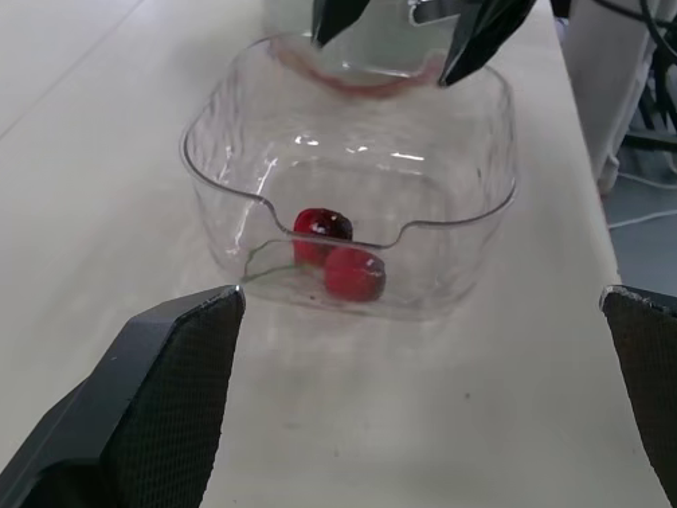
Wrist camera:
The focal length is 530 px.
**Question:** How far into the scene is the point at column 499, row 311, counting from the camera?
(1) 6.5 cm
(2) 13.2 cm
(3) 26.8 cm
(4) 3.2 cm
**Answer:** 3

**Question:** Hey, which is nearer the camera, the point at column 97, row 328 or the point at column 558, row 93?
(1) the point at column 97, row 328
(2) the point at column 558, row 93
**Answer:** 1

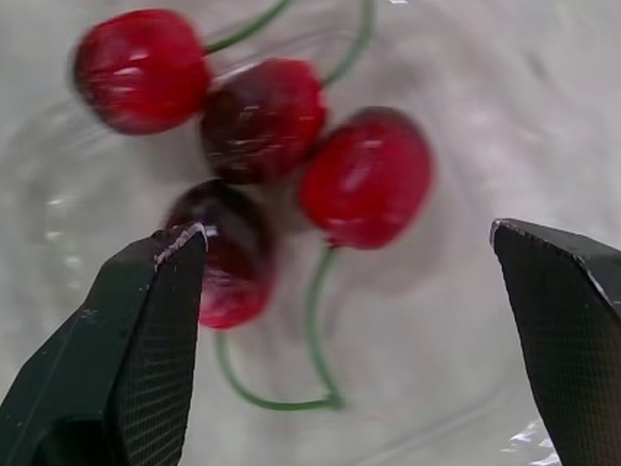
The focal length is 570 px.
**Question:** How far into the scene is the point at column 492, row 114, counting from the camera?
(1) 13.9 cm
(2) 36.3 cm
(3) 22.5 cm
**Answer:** 1

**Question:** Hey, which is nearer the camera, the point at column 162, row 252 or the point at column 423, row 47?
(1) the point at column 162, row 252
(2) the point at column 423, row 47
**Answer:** 1

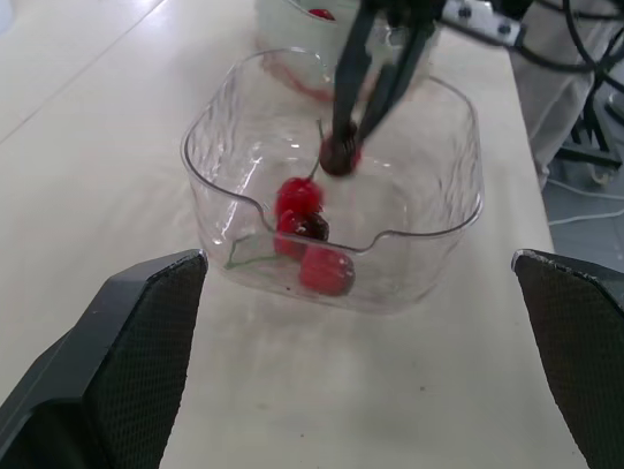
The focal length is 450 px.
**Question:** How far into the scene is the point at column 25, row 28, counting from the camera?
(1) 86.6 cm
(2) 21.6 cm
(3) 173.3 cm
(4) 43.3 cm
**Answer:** 4

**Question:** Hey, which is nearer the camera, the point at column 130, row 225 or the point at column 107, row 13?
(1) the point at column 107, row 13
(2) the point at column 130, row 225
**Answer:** 2

